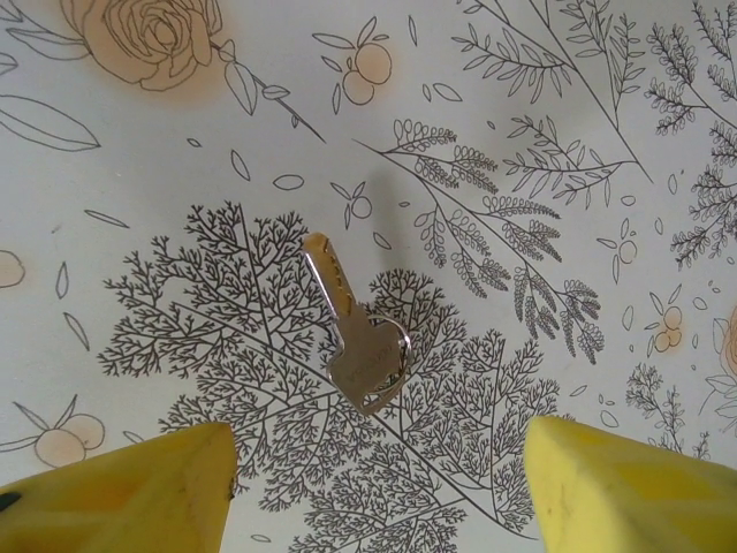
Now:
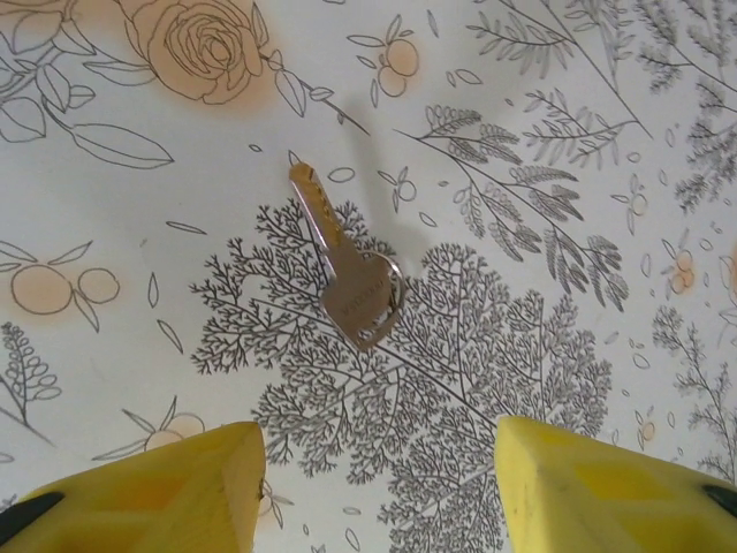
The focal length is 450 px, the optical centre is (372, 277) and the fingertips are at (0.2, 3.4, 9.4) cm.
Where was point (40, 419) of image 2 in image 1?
out of view
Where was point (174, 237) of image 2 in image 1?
[92, 227]
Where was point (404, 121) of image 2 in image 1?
[368, 132]
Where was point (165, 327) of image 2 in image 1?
[71, 321]
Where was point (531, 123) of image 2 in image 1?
[514, 151]
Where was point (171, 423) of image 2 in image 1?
[67, 422]
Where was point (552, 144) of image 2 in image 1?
[535, 176]
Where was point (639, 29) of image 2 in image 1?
[651, 62]
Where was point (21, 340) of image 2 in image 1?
out of view
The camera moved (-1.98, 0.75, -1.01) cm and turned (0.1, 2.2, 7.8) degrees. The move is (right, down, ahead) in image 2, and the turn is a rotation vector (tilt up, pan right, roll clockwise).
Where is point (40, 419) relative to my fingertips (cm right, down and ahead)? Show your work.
In image 1: out of view, so can't triangulate
Depth ≈ 10.1 cm
Right of the camera = (x - centre x) · depth / focal length = (40 - 372) · 10.1 / 450 = -7.5 cm
Down from the camera = (y - centre y) · depth / focal length = (419 - 277) · 10.1 / 450 = 3.2 cm
Offset = (right, down, depth) - fingertips = (-7.5, 3.2, 10.1) - (0.2, 3.4, 9.4) = (-7.7, -0.2, 0.7) cm
Between the fingers? no
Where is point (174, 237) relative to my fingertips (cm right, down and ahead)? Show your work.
In image 1: (92, 227)
Lens distortion: small
With the camera's turn undone = (92, 227) rotated by (-0.1, -2.2, -7.8) degrees = (63, 267)
Parallax in x = 63 - 174 = -111 px
Pixels from centre = 63 - 372 = -309 px
Depth = (focal length · move right - pixels from centre · move ahead) / parallax = (450 · (-1.98) - (-309) · (-1.01)) / (-111) = (-891 - 312.09) / (-111) = -1203.09 / (-111) = 10.8 cm
Right of the camera = (x - centre x) · depth / focal length = (174 - 372) · 10.8 / 450 = -4.8 cm
Down from the camera = (y - centre y) · depth / focal length = (237 - 277) · 10.8 / 450 = -1.0 cm
Offset = (right, down, depth) - fingertips = (-4.8, -1.0, 10.8) - (0.2, 3.4, 9.4) = (-5.0, -4.4, 1.4) cm
Between the fingers? no
